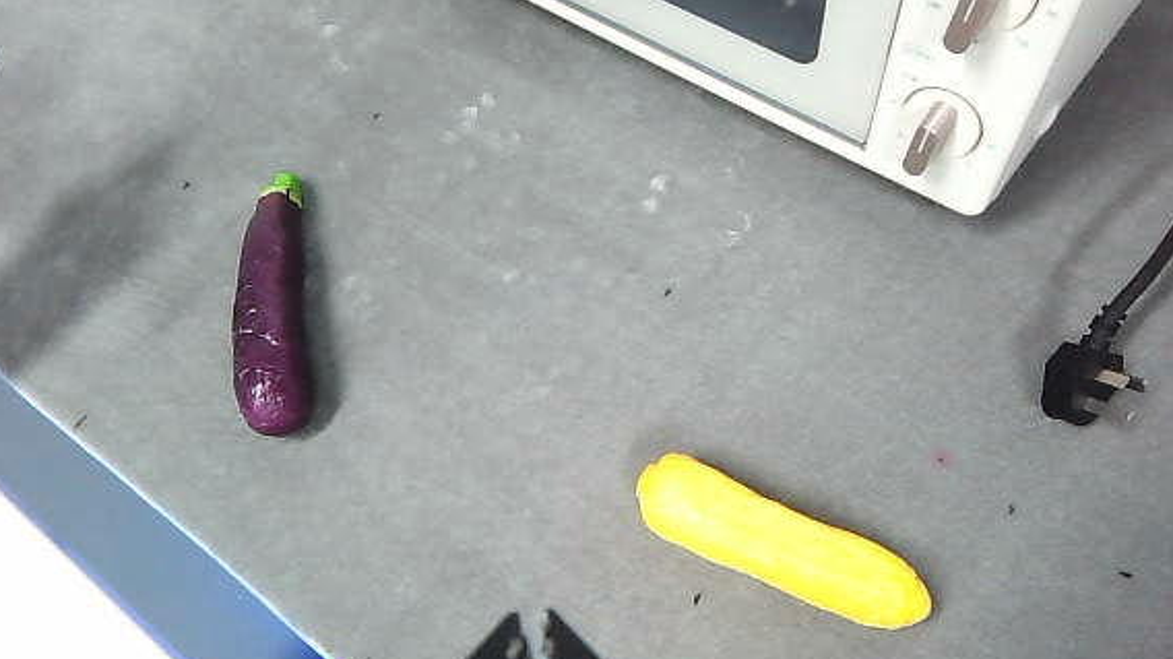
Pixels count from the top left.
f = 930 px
<question>What does the yellow vegetable measure lengthwise? I need it in inches. Number only.</question>
<answer>5.3</answer>
<question>Tell me the distance from the viewpoint to the yellow vegetable. I need it in inches. Number only.</question>
<answer>15.7</answer>
<question>To pick up the yellow vegetable, how wide is it across? I need it in inches. Number only.</question>
<answer>1.3</answer>
